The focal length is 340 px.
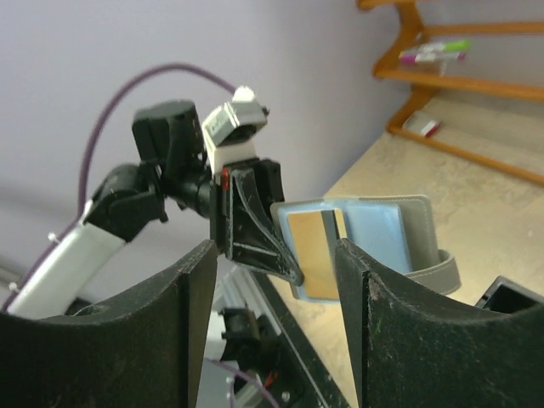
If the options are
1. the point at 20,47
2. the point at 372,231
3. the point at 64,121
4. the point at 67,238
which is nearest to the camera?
the point at 372,231

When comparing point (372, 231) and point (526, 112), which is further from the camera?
point (526, 112)

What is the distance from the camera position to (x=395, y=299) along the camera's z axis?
3.11 inches

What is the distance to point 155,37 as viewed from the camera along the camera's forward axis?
22.72 inches

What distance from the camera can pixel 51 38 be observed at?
52.7cm

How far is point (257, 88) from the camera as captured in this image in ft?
2.235

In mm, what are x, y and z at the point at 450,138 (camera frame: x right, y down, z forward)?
(358, -145, 684)

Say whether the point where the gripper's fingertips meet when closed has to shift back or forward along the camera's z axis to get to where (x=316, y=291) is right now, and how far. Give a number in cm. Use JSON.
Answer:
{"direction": "forward", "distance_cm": 16.2}

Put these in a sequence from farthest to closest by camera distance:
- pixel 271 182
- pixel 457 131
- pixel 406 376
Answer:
1. pixel 457 131
2. pixel 271 182
3. pixel 406 376

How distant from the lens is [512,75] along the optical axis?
647mm

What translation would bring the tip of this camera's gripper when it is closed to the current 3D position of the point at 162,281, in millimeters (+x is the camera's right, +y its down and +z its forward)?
(-32, 5, -55)

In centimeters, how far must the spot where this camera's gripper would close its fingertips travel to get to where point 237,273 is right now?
74.8

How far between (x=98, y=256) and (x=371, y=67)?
0.669 m

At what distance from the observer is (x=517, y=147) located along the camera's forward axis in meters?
0.579

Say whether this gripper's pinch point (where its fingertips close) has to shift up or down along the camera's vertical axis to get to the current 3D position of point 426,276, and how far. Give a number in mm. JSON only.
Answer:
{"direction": "down", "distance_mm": 26}

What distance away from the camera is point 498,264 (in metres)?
0.493

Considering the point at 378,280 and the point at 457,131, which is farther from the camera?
the point at 457,131

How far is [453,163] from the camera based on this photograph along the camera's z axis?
64.8 cm

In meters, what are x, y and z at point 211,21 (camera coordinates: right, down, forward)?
(-0.120, -0.337, 0.597)

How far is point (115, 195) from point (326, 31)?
0.546m

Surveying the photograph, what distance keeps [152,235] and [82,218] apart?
0.388 meters

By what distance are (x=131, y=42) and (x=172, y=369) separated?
625mm

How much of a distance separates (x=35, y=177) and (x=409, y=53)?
2.481 feet

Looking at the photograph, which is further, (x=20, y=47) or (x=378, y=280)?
(x=20, y=47)

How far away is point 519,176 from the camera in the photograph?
1.774 feet

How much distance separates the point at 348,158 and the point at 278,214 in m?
0.570

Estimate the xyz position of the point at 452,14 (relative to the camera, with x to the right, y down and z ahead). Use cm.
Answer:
(34.0, -37.6, 63.9)
